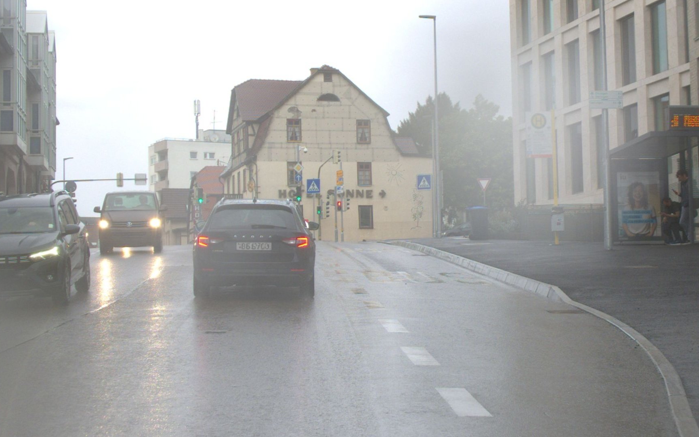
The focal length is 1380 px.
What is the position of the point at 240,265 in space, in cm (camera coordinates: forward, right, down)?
(1908, -150, 65)

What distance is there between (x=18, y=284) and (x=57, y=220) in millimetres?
2351

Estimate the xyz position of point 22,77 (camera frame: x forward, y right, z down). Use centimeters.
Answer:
(4700, -1115, -476)

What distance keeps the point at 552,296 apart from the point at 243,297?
523 centimetres

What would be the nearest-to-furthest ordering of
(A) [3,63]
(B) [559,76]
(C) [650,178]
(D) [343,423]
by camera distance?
1. (D) [343,423]
2. (C) [650,178]
3. (A) [3,63]
4. (B) [559,76]

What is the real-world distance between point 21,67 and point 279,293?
98.5 feet

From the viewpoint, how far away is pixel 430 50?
68926 millimetres

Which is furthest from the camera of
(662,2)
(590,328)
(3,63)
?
(662,2)

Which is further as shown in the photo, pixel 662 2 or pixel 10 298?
pixel 662 2

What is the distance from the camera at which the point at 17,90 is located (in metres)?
46.9

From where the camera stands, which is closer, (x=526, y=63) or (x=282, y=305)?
(x=282, y=305)

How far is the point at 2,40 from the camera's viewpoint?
145 ft

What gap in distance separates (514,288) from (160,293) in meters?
6.14

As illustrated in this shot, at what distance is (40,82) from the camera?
49840 millimetres

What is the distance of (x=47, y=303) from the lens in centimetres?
1957

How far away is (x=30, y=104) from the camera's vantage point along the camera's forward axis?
4696cm

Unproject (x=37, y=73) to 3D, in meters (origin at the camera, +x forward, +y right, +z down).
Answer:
(49.77, -11.23, -5.18)

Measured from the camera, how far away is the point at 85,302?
1961cm

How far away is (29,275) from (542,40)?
51.2 meters

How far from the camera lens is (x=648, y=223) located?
36.7 meters

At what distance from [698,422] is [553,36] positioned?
58.0 meters

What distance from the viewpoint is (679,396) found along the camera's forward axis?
432 inches

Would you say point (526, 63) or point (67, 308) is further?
point (526, 63)
